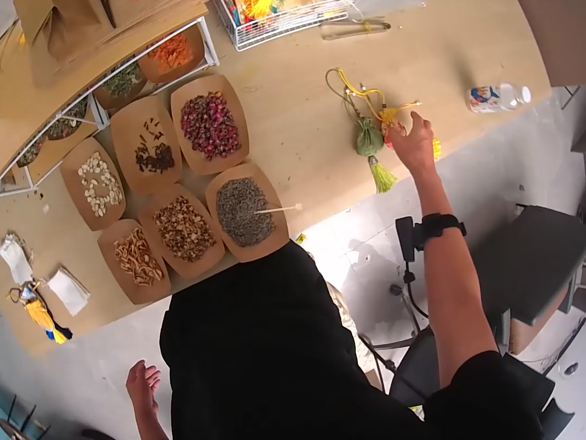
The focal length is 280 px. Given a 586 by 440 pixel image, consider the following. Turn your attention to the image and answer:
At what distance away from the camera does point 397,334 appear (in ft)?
5.586

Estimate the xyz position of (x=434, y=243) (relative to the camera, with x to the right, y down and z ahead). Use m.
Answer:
(0.200, 0.034, 0.361)

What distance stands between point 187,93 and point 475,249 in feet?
7.316

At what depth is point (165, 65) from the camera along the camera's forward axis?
1.387 feet

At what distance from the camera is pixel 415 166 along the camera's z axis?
1.385ft

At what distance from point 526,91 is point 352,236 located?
6.784ft

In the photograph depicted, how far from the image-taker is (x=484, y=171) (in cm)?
166.0

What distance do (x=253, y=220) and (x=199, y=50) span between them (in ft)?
1.117

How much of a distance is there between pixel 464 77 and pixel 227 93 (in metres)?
0.585

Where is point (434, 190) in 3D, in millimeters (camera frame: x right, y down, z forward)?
(213, -43, 385)

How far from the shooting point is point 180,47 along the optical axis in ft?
1.369

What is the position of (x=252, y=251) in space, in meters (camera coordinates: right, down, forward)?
(-0.077, 0.060, 0.528)

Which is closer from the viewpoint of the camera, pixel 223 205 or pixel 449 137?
pixel 223 205

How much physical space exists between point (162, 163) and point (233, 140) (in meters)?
0.143

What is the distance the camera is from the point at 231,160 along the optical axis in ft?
1.568

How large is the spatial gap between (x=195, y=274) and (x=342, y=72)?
0.489 m

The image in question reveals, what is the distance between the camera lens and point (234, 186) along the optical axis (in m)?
0.509

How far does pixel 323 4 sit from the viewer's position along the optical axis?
1.305ft

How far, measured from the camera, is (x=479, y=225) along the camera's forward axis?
180.6cm
